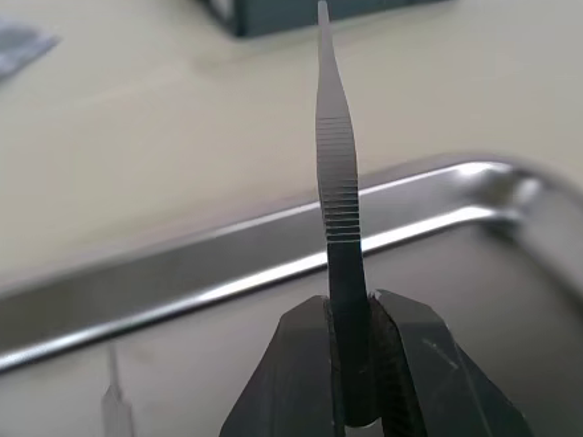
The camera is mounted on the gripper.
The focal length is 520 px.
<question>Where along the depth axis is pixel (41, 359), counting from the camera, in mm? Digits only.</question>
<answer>194</answer>
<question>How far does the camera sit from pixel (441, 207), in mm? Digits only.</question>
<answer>246</answer>
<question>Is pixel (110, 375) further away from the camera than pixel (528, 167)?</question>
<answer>no</answer>
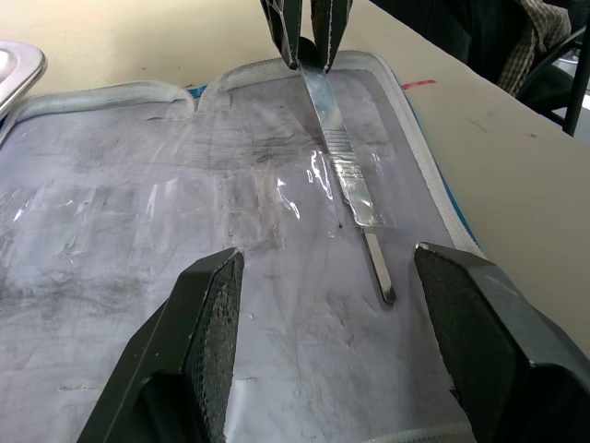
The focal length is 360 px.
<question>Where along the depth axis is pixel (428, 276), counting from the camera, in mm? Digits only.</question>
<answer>82</answer>
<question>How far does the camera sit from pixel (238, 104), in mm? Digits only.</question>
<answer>159</answer>
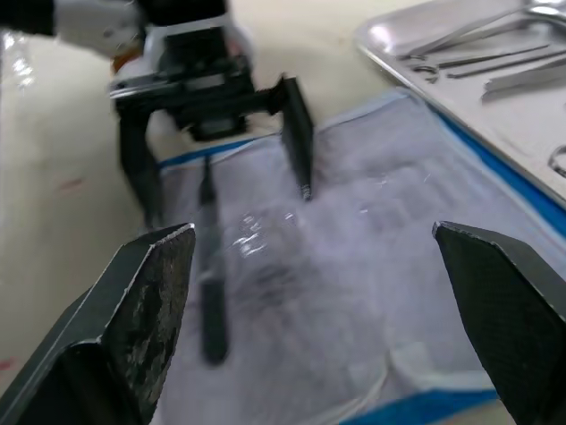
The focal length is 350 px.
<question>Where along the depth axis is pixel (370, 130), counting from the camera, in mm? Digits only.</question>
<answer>233</answer>
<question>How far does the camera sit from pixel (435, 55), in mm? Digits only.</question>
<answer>296</answer>
